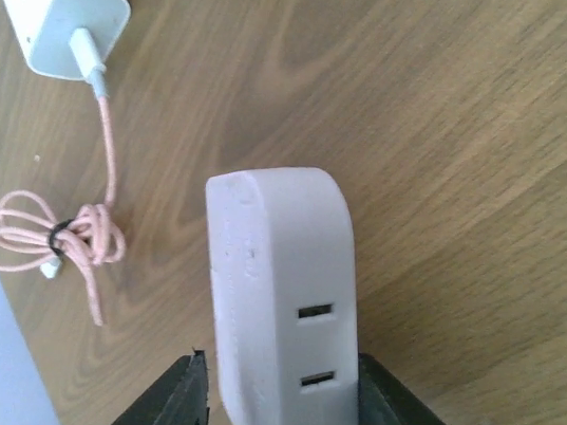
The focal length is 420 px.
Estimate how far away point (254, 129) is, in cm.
11.9
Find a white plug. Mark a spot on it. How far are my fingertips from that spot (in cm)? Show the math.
Where the fingertips would meet: at (275, 380), depth: about 9.5 cm
White plug: at (49, 5), depth: about 13.3 cm
Ahead = object depth - fingertip depth = 13.3 - 9.5 = 3.8 cm
Right of the fingertips: about -7.3 cm
Down from the fingertips: about -10.7 cm
Total distance = sqrt(ahead^2 + right^2 + down^2) = sqrt(3.8^2 + (-7.3)^2 + (-10.7)^2) = 13.5 cm
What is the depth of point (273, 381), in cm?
7.7
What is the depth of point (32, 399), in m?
0.27
